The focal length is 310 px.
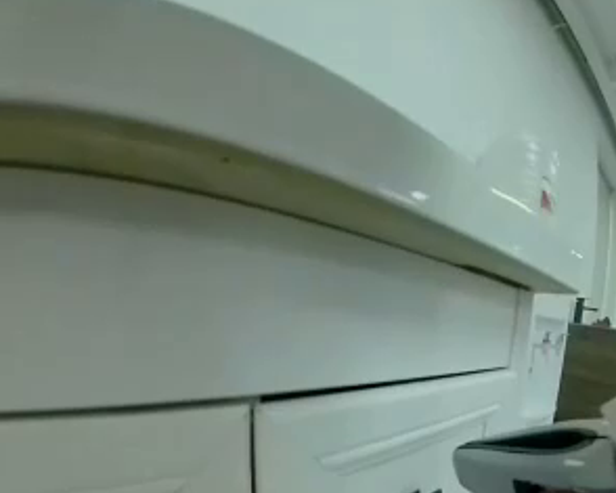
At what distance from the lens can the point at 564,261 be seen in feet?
0.832

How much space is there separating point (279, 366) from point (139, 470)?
0.277 feet

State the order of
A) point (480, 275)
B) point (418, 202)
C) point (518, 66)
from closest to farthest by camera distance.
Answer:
point (418, 202), point (480, 275), point (518, 66)

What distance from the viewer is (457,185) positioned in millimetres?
167

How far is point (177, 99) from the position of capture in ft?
0.339

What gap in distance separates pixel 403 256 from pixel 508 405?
24.9cm

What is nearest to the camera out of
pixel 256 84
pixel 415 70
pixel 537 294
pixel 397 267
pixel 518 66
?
pixel 256 84

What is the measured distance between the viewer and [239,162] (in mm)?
122

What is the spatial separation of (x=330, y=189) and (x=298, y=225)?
3.9 cm

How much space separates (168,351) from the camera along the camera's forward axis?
0.133m

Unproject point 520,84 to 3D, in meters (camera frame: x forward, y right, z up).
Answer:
(1.244, 0.897, 0.806)

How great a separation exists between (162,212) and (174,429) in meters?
0.095

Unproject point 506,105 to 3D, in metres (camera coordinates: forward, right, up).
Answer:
(1.153, 0.758, 0.628)

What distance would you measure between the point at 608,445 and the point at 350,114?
187mm

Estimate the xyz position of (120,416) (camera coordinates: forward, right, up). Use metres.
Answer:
(0.121, -0.085, -0.066)

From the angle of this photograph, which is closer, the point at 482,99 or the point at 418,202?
the point at 418,202

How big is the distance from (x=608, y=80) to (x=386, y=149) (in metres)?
2.914

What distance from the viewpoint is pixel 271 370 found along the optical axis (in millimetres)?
156

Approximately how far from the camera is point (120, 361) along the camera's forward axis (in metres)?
0.122

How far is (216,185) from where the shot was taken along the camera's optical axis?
142mm

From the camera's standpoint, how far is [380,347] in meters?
0.194

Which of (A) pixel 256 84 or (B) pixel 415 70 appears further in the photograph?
(B) pixel 415 70

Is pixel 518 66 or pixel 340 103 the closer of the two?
pixel 340 103
